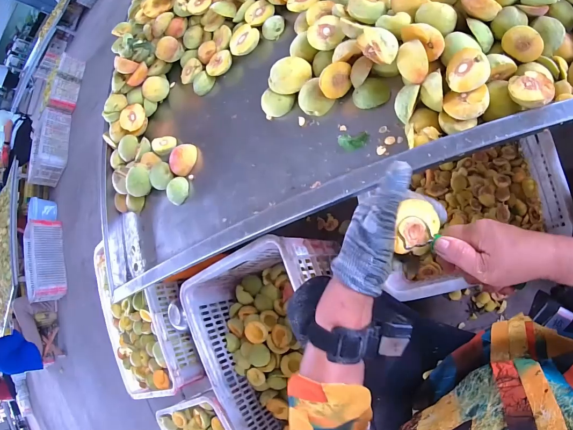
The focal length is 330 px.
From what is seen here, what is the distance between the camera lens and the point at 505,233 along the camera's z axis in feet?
0.777

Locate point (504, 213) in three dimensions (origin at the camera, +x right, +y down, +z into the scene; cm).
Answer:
(44.1, -1.0, 57.4)

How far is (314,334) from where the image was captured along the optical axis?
307 mm

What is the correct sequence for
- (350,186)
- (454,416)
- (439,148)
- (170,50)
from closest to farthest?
(454,416) < (439,148) < (350,186) < (170,50)

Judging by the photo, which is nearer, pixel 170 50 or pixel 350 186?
pixel 350 186

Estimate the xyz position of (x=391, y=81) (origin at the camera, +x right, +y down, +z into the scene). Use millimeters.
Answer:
(142, -201, 445)

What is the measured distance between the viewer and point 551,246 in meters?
0.207

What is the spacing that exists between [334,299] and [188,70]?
606mm

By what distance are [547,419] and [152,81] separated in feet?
2.896

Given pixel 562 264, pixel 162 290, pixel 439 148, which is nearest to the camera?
pixel 562 264

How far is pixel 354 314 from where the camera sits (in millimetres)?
298

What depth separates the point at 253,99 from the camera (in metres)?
0.592

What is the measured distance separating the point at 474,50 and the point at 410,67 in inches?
3.17

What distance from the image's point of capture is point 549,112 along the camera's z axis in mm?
279

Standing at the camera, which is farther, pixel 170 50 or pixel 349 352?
pixel 170 50

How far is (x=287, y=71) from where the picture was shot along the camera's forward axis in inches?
19.26

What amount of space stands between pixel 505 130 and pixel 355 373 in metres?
0.320

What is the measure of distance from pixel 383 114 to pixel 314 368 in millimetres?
346

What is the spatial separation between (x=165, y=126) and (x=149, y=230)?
23.9 cm

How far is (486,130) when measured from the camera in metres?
0.318

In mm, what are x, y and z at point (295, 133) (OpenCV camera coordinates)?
(10, -129, 520)

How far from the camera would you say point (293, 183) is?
51.1 centimetres

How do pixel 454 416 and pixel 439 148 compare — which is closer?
pixel 454 416
